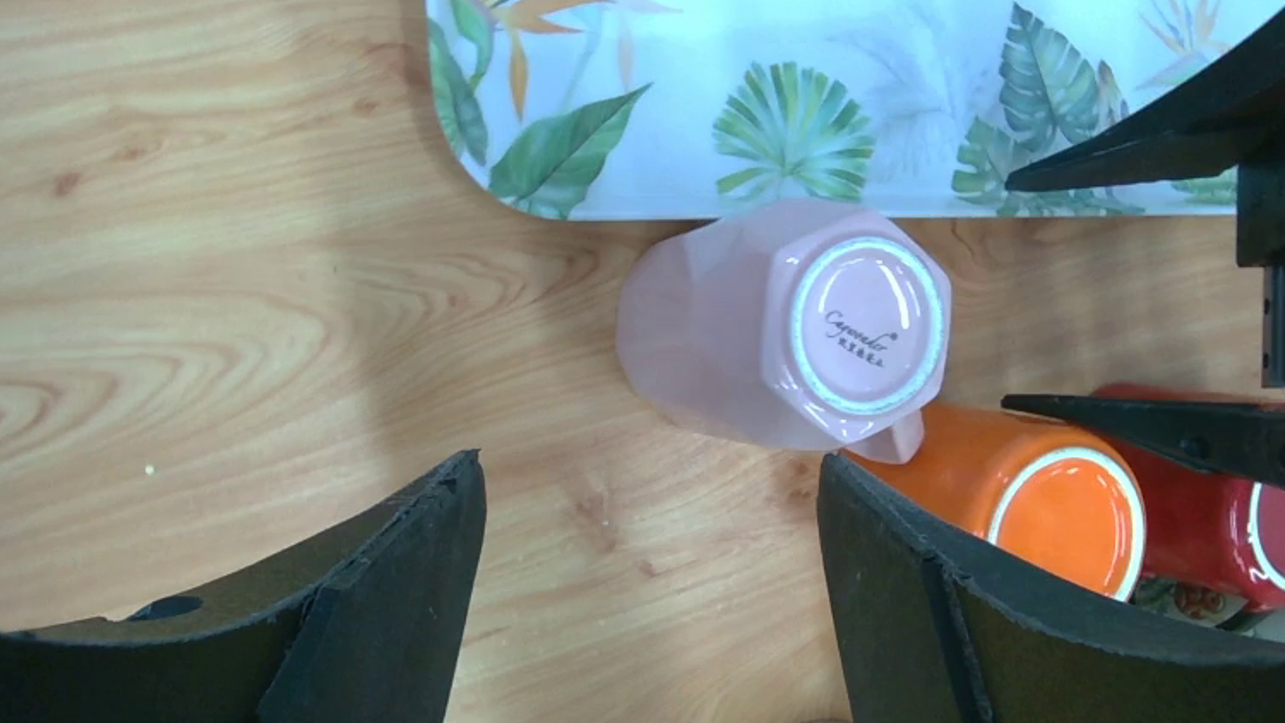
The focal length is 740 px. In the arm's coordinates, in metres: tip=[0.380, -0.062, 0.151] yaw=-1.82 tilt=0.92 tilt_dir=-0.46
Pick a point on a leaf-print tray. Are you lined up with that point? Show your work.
Leaf-print tray: pixel (665, 88)
Spot straight below the gripper: (552, 422)
Error right in the picture ≈ 0.040 m
Error up in the picture ≈ 0.130 m
Picture right, in the arm's axes = (cos(yaw), sin(yaw)) = (cos(-1.82), sin(-1.82)) = (-0.247, -0.969)
Picture up, in the arm's axes = (-sin(yaw), cos(yaw)) = (0.969, -0.247)
Move = error right · picture right + error up · picture up = 0.040 · (-0.247, -0.969) + 0.130 · (0.969, -0.247) = (0.116, -0.071) m
Target = tip + move = (0.380, -0.062) + (0.116, -0.071) = (0.496, -0.133) m
Length of the move = √(0.116² + (-0.071)²) = 0.136 m
Lined up (within 0.02 m)? 0.136 ≥ 0.02, so no
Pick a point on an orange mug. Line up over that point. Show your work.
Orange mug: pixel (1013, 475)
Spot straight below the gripper: (552, 422)
Error right in the picture ≈ 0.144 m
Error up in the picture ≈ -0.013 m
Picture right, in the arm's axes = (cos(yaw), sin(yaw)) = (cos(-1.82), sin(-1.82)) = (-0.247, -0.969)
Picture up, in the arm's axes = (-sin(yaw), cos(yaw)) = (0.969, -0.247)
Move = error right · picture right + error up · picture up = 0.144 · (-0.247, -0.969) + (-0.013) · (0.969, -0.247) = (-0.048, -0.136) m
Target = tip + move = (0.380, -0.062) + (-0.048, -0.136) = (0.332, -0.198) m
Length of the move = √((-0.048)² + (-0.136)²) = 0.144 m
Lined up already (within 0.02 m)? 0.144 ≥ 0.02, so no
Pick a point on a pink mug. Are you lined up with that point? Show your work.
Pink mug: pixel (785, 304)
Spot straight below the gripper: (552, 422)
Error right in the picture ≈ 0.044 m
Error up in the picture ≈ 0.037 m
Picture right, in the arm's axes = (cos(yaw), sin(yaw)) = (cos(-1.82), sin(-1.82)) = (-0.247, -0.969)
Picture up, in the arm's axes = (-sin(yaw), cos(yaw)) = (0.969, -0.247)
Move = error right · picture right + error up · picture up = 0.044 · (-0.247, -0.969) + 0.037 · (0.969, -0.247) = (0.025, -0.052) m
Target = tip + move = (0.380, -0.062) + (0.025, -0.052) = (0.405, -0.114) m
Length of the move = √(0.025² + (-0.052)²) = 0.058 m
Lined up (within 0.02 m)? 0.058 ≥ 0.02, so no
